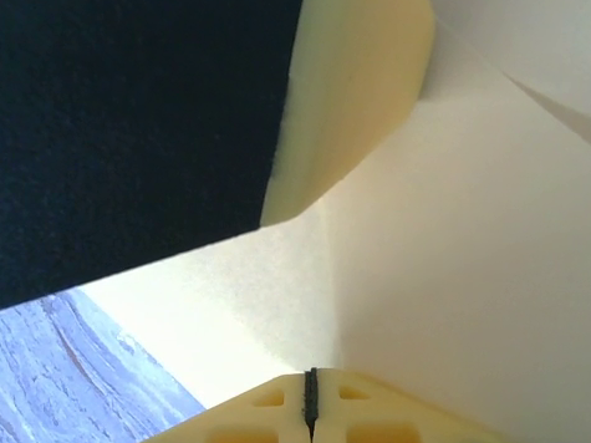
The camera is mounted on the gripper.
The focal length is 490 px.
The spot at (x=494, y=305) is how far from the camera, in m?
0.082
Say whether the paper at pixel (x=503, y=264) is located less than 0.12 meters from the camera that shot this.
Yep
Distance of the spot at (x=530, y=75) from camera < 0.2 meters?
Yep
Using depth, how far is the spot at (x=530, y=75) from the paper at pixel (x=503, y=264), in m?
0.030
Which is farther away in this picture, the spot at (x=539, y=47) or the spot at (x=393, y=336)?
spot at (x=393, y=336)
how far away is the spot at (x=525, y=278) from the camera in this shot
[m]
0.079
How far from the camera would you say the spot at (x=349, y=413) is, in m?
0.073
